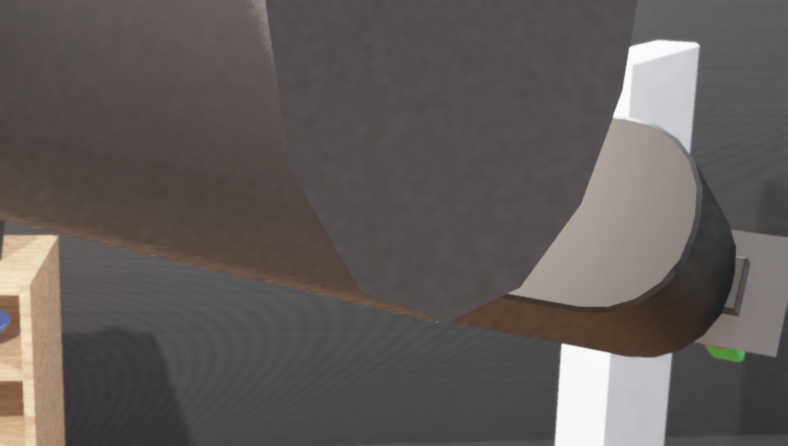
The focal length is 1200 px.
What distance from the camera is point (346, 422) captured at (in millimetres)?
3086

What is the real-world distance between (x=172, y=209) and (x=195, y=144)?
19mm

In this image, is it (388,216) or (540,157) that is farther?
(540,157)

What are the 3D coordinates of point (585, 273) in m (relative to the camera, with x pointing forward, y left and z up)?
(0.270, -0.043, -0.011)

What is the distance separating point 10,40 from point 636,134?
161 mm

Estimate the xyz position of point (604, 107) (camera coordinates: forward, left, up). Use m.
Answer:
(0.205, -0.036, 0.020)

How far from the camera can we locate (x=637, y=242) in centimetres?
26.7

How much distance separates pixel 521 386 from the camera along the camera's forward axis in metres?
3.12

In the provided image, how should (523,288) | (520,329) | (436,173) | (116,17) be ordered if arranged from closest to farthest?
1. (116,17)
2. (436,173)
3. (523,288)
4. (520,329)

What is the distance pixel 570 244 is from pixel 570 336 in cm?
3.5

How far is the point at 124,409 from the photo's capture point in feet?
9.85

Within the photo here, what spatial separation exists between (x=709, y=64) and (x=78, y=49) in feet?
9.78

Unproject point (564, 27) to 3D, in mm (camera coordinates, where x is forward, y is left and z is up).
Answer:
(188, -27, 30)

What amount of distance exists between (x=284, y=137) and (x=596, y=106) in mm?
82

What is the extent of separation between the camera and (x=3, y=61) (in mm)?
157

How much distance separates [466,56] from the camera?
0.16m

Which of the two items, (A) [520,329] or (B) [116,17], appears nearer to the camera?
(B) [116,17]

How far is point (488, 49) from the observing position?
0.17 meters

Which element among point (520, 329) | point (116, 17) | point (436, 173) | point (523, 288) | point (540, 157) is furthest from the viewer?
point (520, 329)

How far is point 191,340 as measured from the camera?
298.2 cm

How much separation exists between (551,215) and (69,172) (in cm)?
7.6

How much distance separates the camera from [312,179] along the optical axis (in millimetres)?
140
